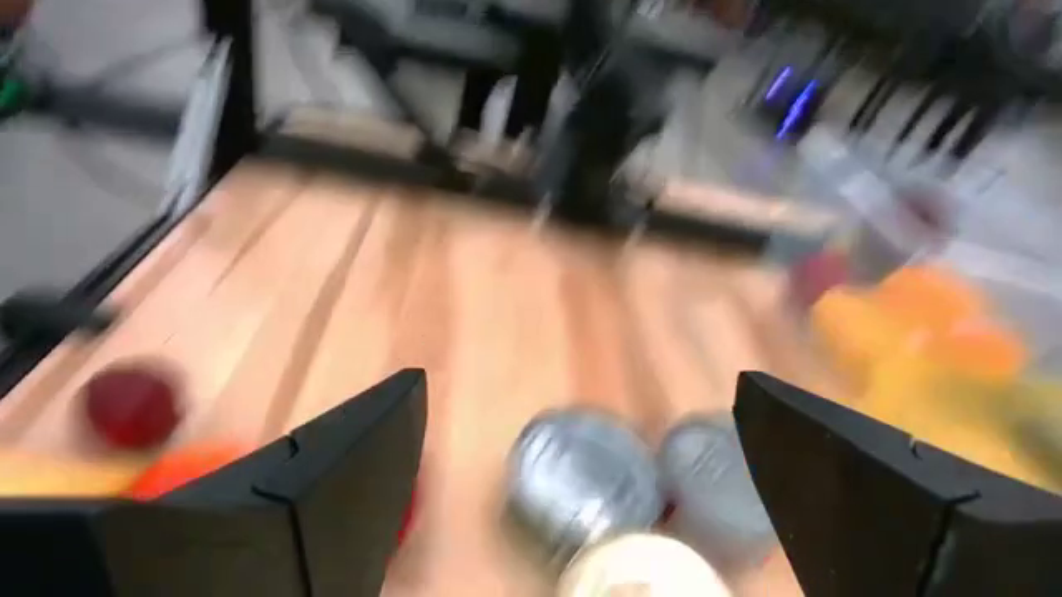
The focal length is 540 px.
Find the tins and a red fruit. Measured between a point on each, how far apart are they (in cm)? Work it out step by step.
Tins: pixel (571, 473), depth ≈ 29.6 cm
Red fruit: pixel (128, 403), depth ≈ 25.7 cm
Gap across the image ≈ 22.0 cm
Depth gap = 29.6 − 25.7 = 3.9 cm
Distance = √(gap across the image² + depth gap²) = √(22.0² + 3.9²) = 22.3 cm
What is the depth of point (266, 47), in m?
0.507
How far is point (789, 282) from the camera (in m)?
0.588
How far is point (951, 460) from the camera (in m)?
0.069
